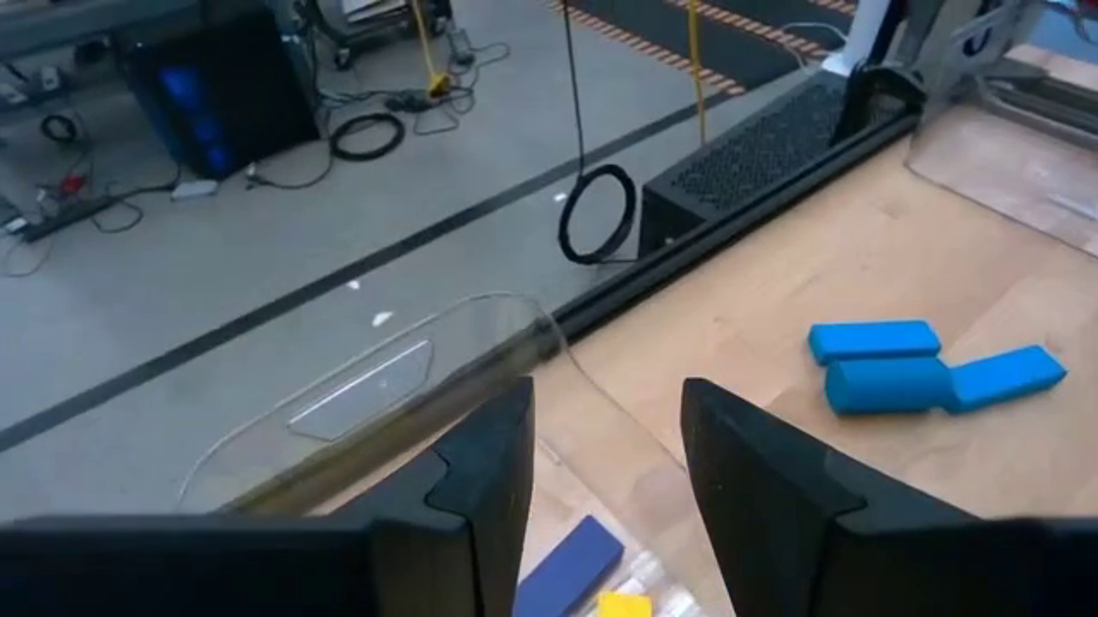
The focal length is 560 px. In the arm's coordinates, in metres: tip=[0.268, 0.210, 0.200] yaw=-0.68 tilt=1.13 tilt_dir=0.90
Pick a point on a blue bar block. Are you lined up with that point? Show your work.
Blue bar block: at (1023, 371)
Going straight down, the gripper lands: below the picture
Gap right in the picture ≈ 0.273 m
Gap up in the picture ≈ 0.150 m
Picture right, in the arm's axes = (cos(yaw), sin(yaw)) = (cos(-0.68), sin(-0.68)) = (0.778, -0.629)
Picture up, in the arm's axes = (-sin(yaw), cos(yaw)) = (0.629, 0.778)
Move = gap right * picture right + gap up * picture up = 0.273 * (0.778, -0.629) + 0.150 * (0.629, 0.778) = (0.307, -0.055) m
Target = tip + move = (0.268, 0.210) + (0.307, -0.055) = (0.575, 0.155) m
Distance to move = sqrt(0.307^2 + (-0.055)^2) = 0.312 m
Lined up (within 0.02 m)? 0.312 >= 0.02, so no
